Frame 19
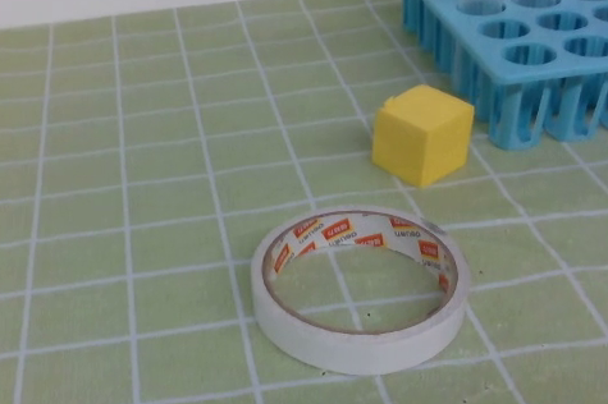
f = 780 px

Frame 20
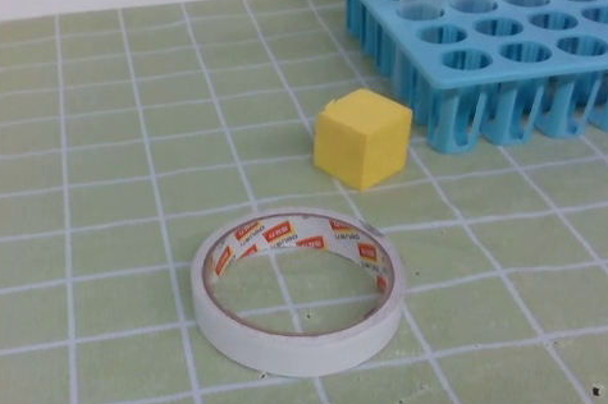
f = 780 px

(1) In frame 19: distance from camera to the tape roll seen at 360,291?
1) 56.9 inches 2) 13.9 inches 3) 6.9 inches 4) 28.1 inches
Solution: 2
